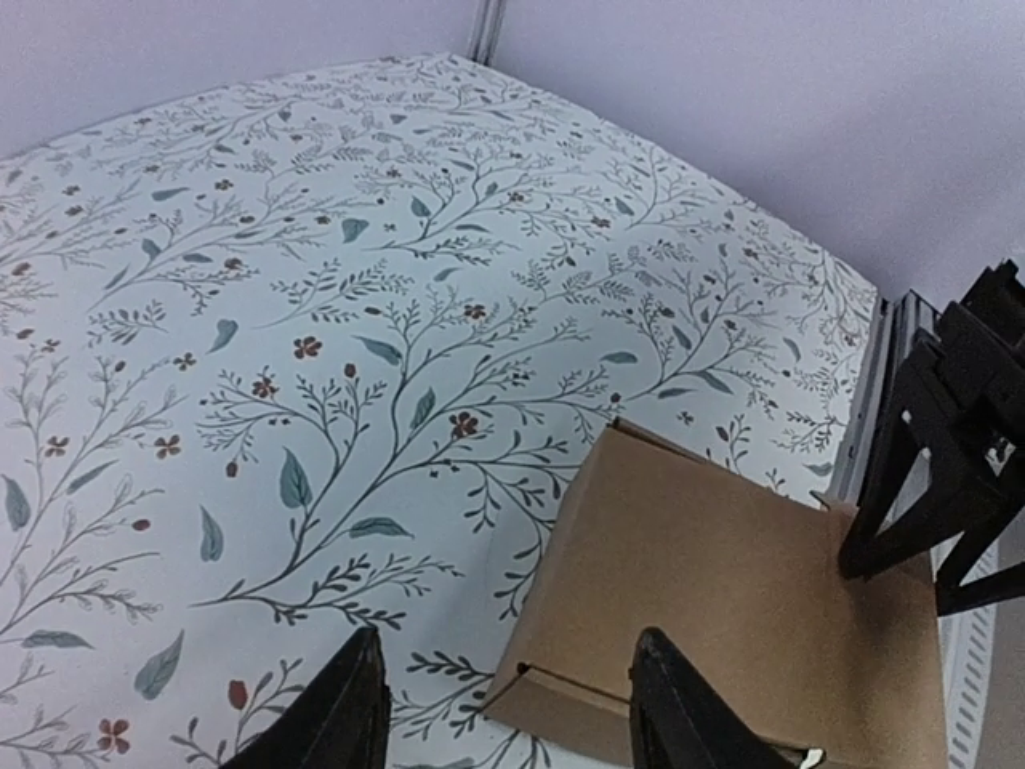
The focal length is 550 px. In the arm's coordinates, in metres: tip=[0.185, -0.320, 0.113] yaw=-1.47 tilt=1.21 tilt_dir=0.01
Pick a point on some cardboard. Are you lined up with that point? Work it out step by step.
Cardboard: pixel (670, 543)
Spot straight below the gripper: (436, 727)
Error right in the picture ≈ 0.067 m
Error up in the picture ≈ 0.055 m
Picture right, in the arm's axes = (cos(yaw), sin(yaw)) = (cos(-1.47), sin(-1.47)) = (0.101, -0.995)
Picture up, in the arm's axes = (-sin(yaw), cos(yaw)) = (0.995, 0.101)
Move = error right × picture right + error up × picture up = 0.067 × (0.101, -0.995) + 0.055 × (0.995, 0.101) = (0.061, -0.061) m
Target = tip + move = (0.185, -0.320) + (0.061, -0.061) = (0.246, -0.381) m
Length of the move = √(0.061² + (-0.061)²) = 0.086 m
Lined up (within 0.02 m)? 0.086 ≥ 0.02, so no
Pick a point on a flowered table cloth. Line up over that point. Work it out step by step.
Flowered table cloth: pixel (332, 316)
Spot straight below the gripper: (436, 727)
Error right in the picture ≈ -0.079 m
Error up in the picture ≈ 0.209 m
Picture right, in the arm's axes = (cos(yaw), sin(yaw)) = (cos(-1.47), sin(-1.47)) = (0.101, -0.995)
Picture up, in the arm's axes = (-sin(yaw), cos(yaw)) = (0.995, 0.101)
Move = error right × picture right + error up × picture up = -0.079 × (0.101, -0.995) + 0.209 × (0.995, 0.101) = (0.200, 0.100) m
Target = tip + move = (0.185, -0.320) + (0.200, 0.100) = (0.385, -0.220) m
Length of the move = √(0.200² + 0.100²) = 0.224 m
Lined up to begin with (within 0.02 m)? 0.224 ≥ 0.02, so no
